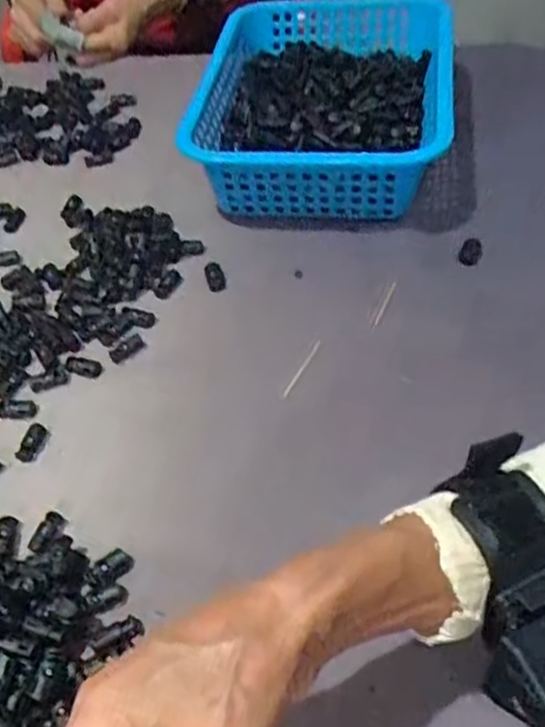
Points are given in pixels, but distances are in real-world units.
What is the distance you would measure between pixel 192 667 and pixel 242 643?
19mm

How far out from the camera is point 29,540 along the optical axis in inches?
17.19

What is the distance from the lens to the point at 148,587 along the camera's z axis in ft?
1.35

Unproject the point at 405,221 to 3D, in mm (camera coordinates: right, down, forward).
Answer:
(114, -121, 635)

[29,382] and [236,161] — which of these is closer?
[29,382]

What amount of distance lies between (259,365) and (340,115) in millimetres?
232

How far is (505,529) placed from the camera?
28.4 cm

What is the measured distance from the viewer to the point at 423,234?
63.9cm

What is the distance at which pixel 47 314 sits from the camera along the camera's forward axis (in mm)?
579

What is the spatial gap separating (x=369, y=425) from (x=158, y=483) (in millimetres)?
206

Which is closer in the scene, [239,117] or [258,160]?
[258,160]

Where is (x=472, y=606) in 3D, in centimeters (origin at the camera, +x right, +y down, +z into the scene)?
(7.4, 9.0, 26.8)

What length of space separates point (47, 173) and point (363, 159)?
0.33 m

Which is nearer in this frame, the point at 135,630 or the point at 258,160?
the point at 135,630

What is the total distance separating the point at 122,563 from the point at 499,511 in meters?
0.23

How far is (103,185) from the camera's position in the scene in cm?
71.7

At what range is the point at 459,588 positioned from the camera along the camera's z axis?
0.881 feet

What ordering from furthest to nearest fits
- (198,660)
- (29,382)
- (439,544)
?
(29,382)
(439,544)
(198,660)

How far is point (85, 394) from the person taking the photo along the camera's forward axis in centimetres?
54.2

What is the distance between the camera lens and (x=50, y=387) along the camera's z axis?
532 millimetres

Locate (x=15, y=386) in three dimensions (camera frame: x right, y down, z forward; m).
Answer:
(-0.190, 0.017, 0.529)

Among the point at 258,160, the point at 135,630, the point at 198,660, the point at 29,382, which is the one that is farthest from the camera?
the point at 258,160

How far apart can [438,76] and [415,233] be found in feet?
0.43
